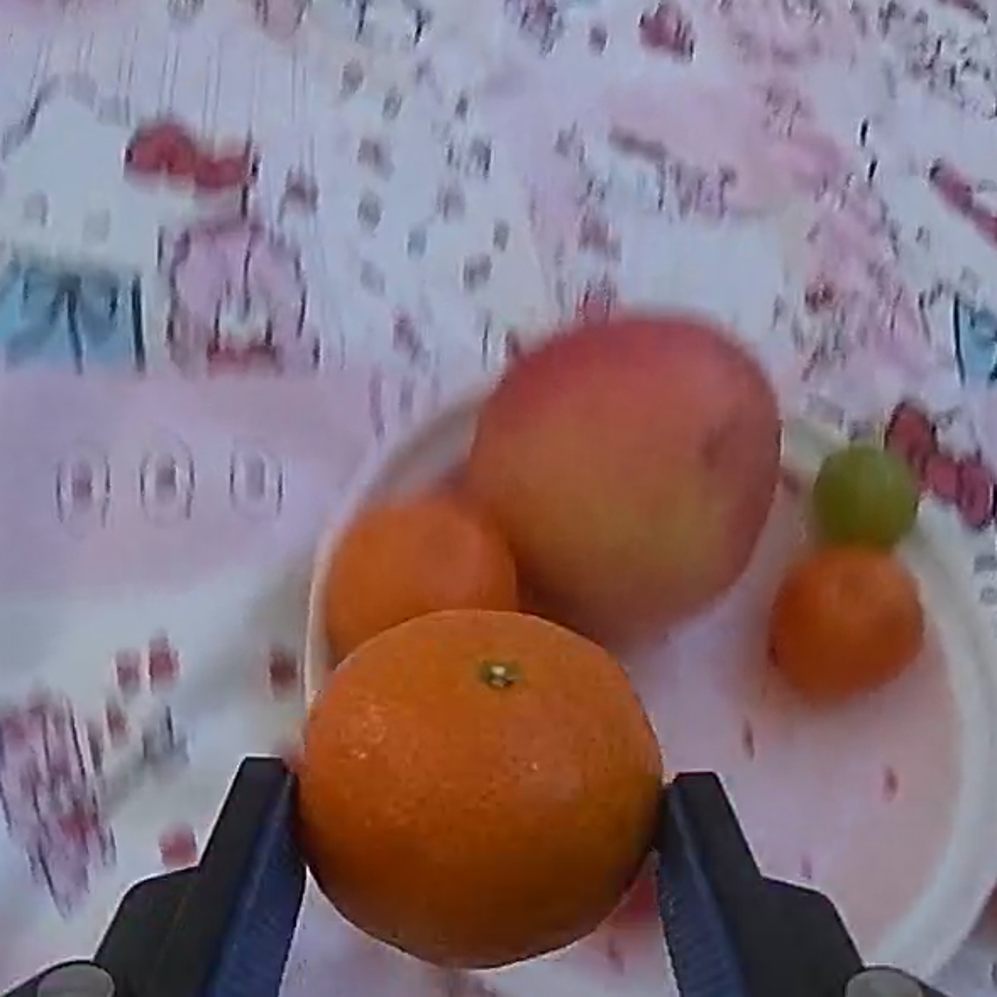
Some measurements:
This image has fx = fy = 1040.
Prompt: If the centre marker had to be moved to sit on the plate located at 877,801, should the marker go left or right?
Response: Right

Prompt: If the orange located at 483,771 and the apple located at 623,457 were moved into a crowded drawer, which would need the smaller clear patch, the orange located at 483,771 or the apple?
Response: The orange

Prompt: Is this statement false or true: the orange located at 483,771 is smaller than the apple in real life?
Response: True

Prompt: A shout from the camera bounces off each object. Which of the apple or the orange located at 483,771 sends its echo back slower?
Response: The apple

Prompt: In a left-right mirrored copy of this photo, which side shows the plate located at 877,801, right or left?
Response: Left

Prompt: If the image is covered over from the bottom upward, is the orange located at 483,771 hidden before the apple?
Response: Yes

